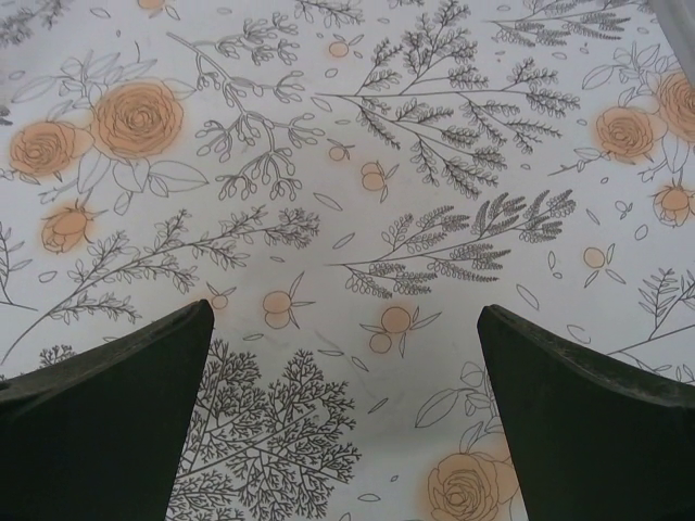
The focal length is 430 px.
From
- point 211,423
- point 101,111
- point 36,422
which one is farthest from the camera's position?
point 101,111

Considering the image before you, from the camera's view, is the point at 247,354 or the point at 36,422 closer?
the point at 36,422

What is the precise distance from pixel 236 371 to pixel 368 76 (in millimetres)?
143

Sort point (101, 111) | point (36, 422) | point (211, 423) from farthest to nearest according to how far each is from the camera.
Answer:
point (101, 111) > point (211, 423) > point (36, 422)

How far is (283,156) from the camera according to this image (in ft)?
0.61

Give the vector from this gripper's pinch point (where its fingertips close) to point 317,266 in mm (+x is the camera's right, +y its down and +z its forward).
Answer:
(-11, -16, 25)

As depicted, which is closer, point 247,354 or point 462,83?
point 247,354

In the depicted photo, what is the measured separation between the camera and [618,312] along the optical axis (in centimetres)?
17.5

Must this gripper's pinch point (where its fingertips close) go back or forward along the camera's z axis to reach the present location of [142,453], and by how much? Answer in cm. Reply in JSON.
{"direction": "back", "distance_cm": 4.9}

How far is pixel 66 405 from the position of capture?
2.90 inches

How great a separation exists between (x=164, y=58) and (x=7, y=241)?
0.10 meters

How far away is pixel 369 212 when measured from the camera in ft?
0.59

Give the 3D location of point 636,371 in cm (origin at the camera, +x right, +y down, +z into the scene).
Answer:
(6.0, 2.4, 8.8)

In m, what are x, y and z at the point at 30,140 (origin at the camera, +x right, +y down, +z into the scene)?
(-0.138, -0.051, 0.183)

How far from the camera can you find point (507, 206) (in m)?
0.18

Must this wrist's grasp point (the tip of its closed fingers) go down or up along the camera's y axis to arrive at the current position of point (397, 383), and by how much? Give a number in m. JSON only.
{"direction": "down", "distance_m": 0.029}

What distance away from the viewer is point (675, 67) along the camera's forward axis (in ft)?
0.68

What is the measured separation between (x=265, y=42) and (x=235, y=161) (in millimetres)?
63

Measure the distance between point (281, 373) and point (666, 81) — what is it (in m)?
0.23

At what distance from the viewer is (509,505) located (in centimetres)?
15.4

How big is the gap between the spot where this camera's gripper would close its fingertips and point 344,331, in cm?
2.1

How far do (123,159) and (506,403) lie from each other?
177mm

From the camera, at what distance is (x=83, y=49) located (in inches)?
7.69

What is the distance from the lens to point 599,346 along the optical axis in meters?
0.17

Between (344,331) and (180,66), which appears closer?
(344,331)

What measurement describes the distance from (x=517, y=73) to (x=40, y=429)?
0.22m

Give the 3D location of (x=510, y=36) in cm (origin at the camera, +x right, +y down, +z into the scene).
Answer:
(7.9, -10.9, 20.8)
